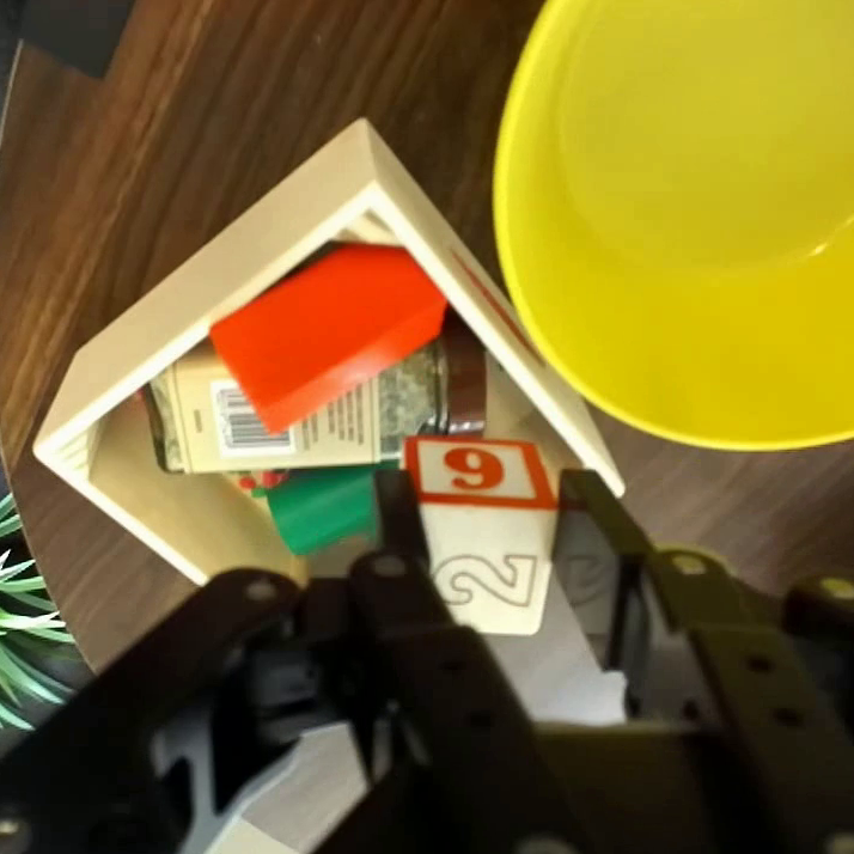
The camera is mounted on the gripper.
Operator: Could you tell me whether the block at (331, 327) would fit into a gap 20 mm wide? Write 1 for yes and 0 for no.
Robot: 0
Operator: Estimate the actual length of the block at (331, 327).
Robot: 59 mm.
Operator: Determine whether the yellow bowl or the block at (331, 327) is closer to the camera.
Robot: The block.
